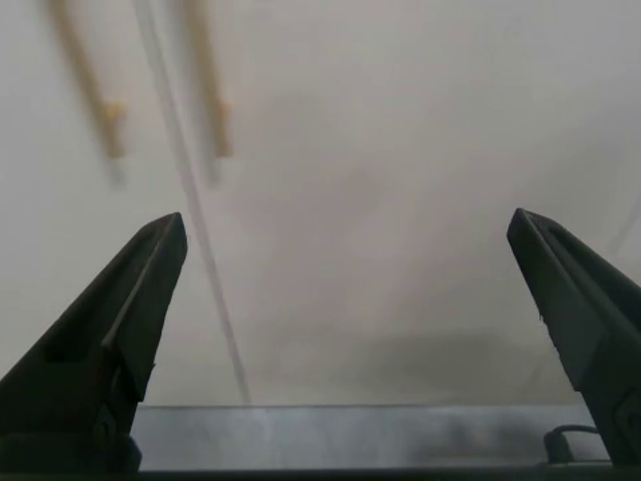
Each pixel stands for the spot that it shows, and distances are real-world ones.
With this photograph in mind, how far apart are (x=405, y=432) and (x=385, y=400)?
132 mm

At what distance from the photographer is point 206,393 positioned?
0.629m

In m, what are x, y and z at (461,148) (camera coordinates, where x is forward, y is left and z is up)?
(0.342, -0.111, 0.072)

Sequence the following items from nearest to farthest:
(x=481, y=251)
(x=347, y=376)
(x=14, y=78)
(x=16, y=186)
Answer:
(x=14, y=78) → (x=16, y=186) → (x=481, y=251) → (x=347, y=376)

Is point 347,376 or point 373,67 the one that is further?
point 347,376

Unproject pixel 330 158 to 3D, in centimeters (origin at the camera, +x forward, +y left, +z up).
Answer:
(34.4, -0.8, 6.5)

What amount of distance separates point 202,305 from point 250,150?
8.31 inches

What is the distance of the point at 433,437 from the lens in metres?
0.748

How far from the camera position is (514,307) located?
501mm

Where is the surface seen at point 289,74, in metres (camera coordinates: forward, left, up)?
(0.293, 0.021, 0.112)

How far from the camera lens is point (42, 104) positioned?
300 millimetres

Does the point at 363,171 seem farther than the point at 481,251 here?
No

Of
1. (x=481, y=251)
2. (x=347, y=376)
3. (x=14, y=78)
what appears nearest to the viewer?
(x=14, y=78)

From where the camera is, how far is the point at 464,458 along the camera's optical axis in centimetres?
72.5

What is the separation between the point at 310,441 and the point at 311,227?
50.9cm

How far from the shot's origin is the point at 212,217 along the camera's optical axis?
0.383 meters

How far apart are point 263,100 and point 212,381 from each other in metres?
0.433

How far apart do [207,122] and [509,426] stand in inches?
28.74

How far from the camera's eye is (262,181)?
357 mm

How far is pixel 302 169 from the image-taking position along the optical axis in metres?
0.350

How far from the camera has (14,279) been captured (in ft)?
1.404

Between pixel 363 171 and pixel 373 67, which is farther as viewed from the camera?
pixel 363 171

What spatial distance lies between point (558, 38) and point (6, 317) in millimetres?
579
